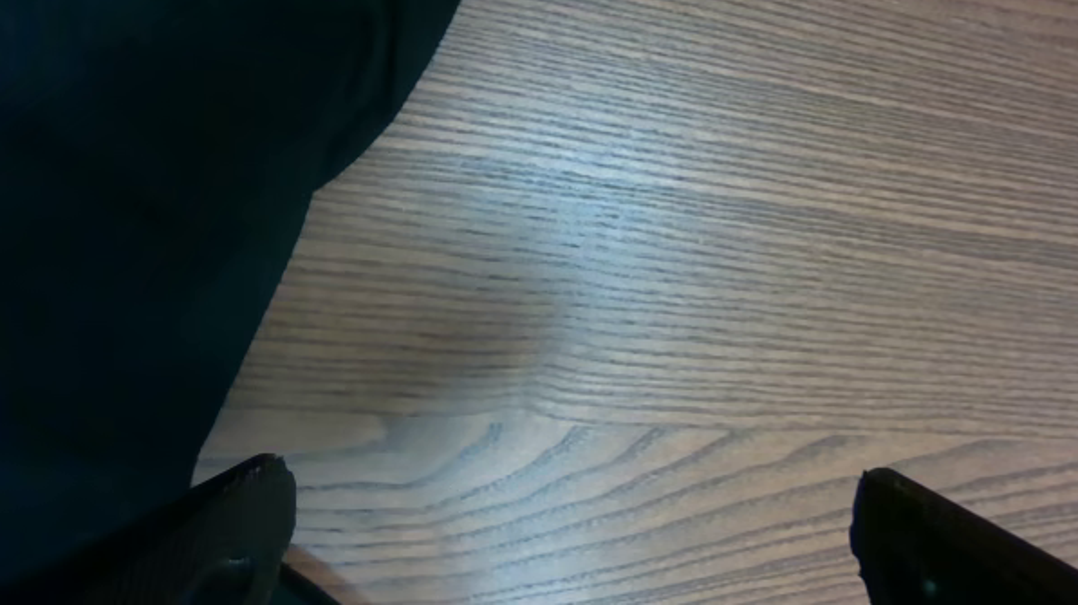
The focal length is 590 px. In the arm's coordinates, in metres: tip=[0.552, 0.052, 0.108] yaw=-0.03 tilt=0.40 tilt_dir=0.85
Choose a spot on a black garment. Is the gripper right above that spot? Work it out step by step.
Black garment: pixel (208, 73)
Spot straight below the gripper: (491, 330)
Gap right in the picture ≈ -0.078 m
Gap up in the picture ≈ 0.080 m
Picture right, in the arm's axes = (cos(yaw), sin(yaw)) = (cos(-0.03), sin(-0.03)) = (1.000, -0.030)
Picture up, in the arm's axes = (-sin(yaw), cos(yaw)) = (0.030, 1.000)
Move = gap right × picture right + gap up × picture up = -0.078 × (1.000, -0.030) + 0.080 × (0.030, 1.000) = (-0.076, 0.082) m
New position = tip + move = (0.552, 0.052) + (-0.076, 0.082) = (0.476, 0.134) m
Length of the move = √((-0.076)² + 0.082²) = 0.112 m
Lined up (within 0.02 m)? 0.112 ≥ 0.02, so no
